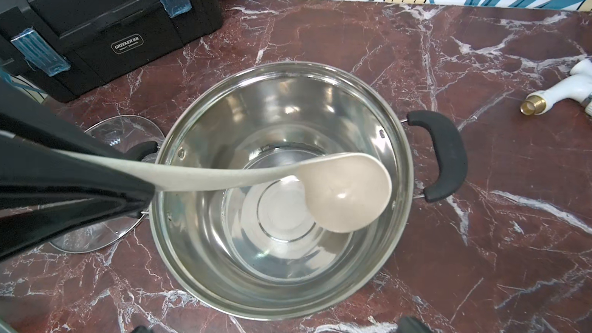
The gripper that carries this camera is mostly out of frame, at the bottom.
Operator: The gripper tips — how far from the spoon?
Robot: 18.0 cm.
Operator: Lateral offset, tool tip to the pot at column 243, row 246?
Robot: 4.3 cm to the left.
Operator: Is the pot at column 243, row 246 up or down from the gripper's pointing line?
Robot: Down.
